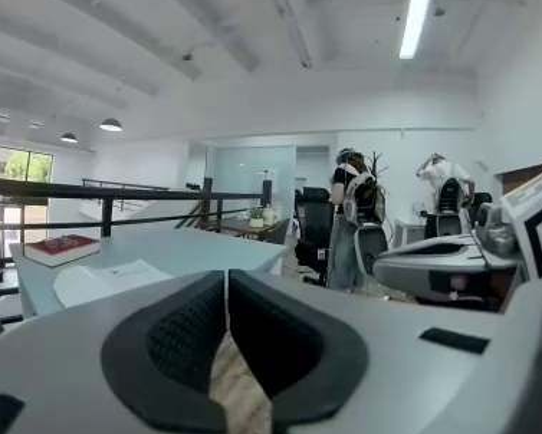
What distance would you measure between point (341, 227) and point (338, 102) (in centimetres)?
277.3

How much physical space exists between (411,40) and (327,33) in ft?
4.550

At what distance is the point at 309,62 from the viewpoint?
10.771ft

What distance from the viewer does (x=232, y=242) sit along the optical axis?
133.2cm

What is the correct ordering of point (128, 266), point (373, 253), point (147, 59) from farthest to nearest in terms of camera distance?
1. point (147, 59)
2. point (373, 253)
3. point (128, 266)

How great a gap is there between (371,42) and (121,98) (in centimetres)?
613.7

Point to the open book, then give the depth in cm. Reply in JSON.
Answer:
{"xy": [108, 275], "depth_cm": 58.1}

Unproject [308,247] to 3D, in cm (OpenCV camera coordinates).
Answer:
(38.2, 31.9, 228.3)

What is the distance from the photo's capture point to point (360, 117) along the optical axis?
3.468 meters

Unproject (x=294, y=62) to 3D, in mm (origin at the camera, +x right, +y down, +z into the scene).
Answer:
(583, -3042, 3682)

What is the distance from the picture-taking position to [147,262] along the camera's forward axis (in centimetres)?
78.2

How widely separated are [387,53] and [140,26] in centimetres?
436.7

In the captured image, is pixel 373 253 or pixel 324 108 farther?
pixel 324 108

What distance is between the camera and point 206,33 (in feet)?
8.943

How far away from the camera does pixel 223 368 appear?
1311 millimetres

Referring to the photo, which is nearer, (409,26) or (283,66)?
(409,26)

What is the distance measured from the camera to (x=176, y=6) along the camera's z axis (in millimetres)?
2003

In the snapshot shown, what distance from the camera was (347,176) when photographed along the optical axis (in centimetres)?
192.3
